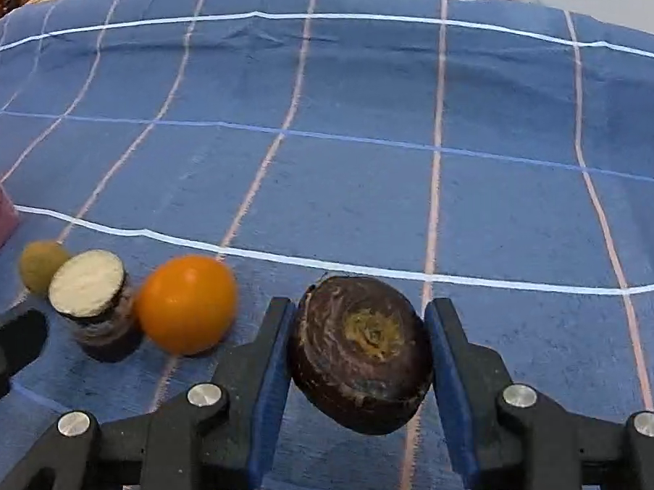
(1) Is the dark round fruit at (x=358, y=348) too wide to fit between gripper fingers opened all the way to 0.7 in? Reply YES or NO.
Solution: YES
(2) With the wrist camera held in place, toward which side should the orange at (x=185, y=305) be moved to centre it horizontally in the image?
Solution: right
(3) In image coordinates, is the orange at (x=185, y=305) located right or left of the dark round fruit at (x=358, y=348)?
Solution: left
